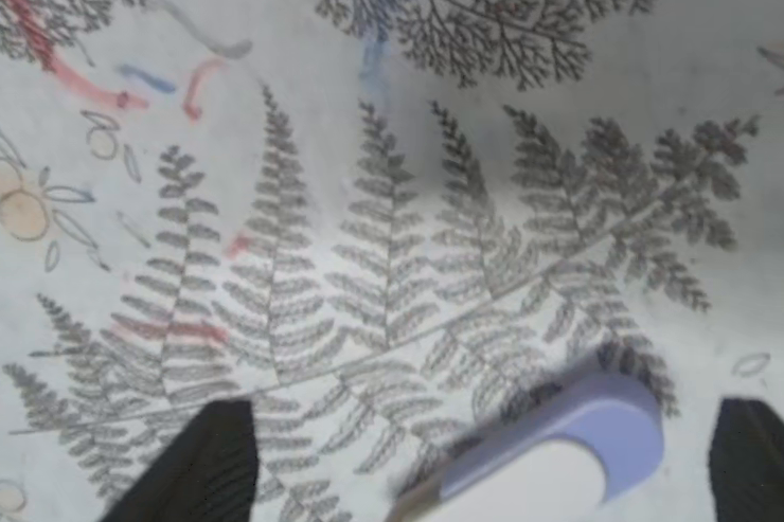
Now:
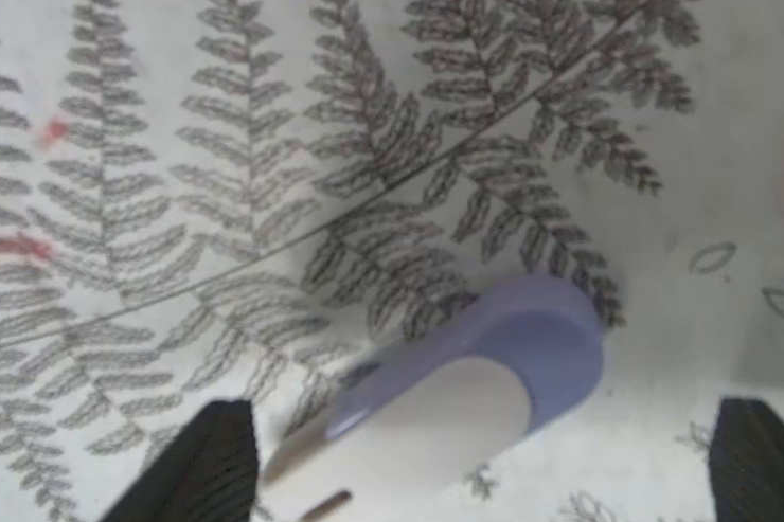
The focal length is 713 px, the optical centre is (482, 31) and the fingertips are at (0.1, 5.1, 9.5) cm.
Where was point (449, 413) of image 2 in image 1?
[537, 482]
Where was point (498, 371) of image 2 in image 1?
[578, 449]
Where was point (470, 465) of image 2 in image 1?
out of view
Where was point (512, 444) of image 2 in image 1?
[587, 511]
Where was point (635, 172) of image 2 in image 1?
[689, 293]
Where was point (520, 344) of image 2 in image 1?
[596, 428]
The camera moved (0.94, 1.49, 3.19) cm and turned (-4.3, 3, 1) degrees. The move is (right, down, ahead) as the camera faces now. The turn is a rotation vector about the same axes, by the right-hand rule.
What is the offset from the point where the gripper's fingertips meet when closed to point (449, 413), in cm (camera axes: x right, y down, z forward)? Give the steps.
Same point in image 1: (537, 482)
Lens distortion: small
Corrected for the turn = (537, 482) rotated by (4.3, -3, -1) degrees = (505, 409)
Shift in x = 505 - 449 = 56 px
Pixels from centre = 505 - 482 = 23 px
Depth = (focal length * move right - pixels from centre * move ahead) / shift = (713 * 0.94 - 23 * 3.19) / 56 = (670.22 - 73.37) / 56 = 596.85 / 56 = 10.7 cm
Right of the camera ~ -0.5 cm
Down from the camera ~ 5.3 cm
Offset = (right, down, depth) - fingertips = (-0.5, 5.3, 10.7) - (0.1, 5.1, 9.5) = (-0.6, 0.2, 1.2) cm
Between the fingers? maybe
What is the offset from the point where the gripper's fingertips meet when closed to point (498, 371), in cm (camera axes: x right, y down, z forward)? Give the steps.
Same point in image 1: (578, 449)
Lens distortion: small
Corrected for the turn = (578, 449) rotated by (4.3, -3, -1) degrees = (544, 377)
Shift in x = 544 - 498 = 46 px
Pixels from centre = 544 - 482 = 62 px
Depth = (focal length * move right - pixels from centre * move ahead) / shift = (713 * 0.94 - 62 * 3.19) / 46 = (670.22 - 197.78) / 46 = 472.44 / 46 = 10.3 cm
Right of the camera ~ 0.2 cm
Down from the camera ~ 4.6 cm
Offset = (right, down, depth) - fingertips = (0.2, 4.6, 10.3) - (0.1, 5.1, 9.5) = (0.1, -0.5, 0.8) cm
Between the fingers? maybe
